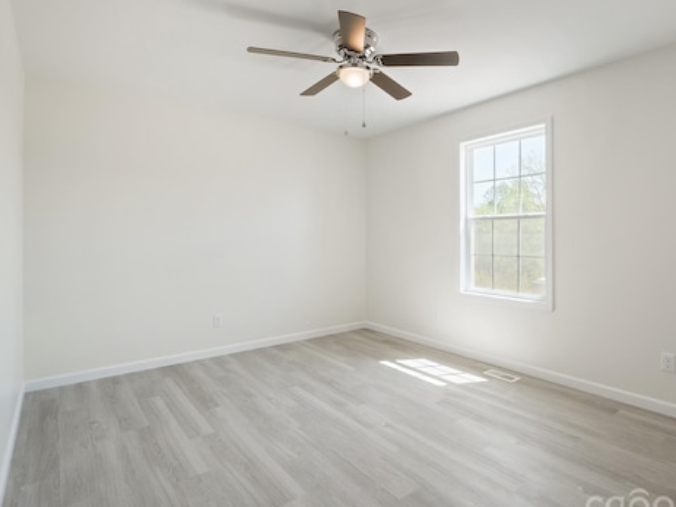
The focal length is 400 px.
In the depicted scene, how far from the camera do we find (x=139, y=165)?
3998 millimetres

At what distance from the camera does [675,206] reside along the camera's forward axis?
2.58m

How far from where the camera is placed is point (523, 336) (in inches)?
142

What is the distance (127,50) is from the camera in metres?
3.01

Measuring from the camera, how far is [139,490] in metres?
2.22

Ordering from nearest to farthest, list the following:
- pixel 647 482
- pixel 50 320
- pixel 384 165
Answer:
1. pixel 647 482
2. pixel 50 320
3. pixel 384 165

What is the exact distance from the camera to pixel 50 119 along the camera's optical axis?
11.9ft

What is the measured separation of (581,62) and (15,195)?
4271 mm

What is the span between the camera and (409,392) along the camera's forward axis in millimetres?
3312

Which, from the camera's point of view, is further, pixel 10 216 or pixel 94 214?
pixel 94 214

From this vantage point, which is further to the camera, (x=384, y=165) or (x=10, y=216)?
(x=384, y=165)

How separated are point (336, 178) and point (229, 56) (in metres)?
2.44

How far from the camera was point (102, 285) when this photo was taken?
12.7 feet

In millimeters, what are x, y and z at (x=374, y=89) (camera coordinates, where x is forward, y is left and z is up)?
(3538, -347, 1495)

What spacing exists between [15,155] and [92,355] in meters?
1.83

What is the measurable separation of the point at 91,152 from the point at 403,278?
350 centimetres

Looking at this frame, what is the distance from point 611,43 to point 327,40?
1995mm

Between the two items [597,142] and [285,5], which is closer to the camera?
[285,5]

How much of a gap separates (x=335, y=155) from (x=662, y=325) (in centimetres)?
395

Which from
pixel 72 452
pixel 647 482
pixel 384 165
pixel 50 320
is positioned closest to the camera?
pixel 647 482

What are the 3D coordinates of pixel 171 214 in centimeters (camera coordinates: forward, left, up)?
(417, 164, 41)

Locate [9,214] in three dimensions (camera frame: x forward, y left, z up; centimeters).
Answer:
(269, 202, 26)

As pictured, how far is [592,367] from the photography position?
310cm
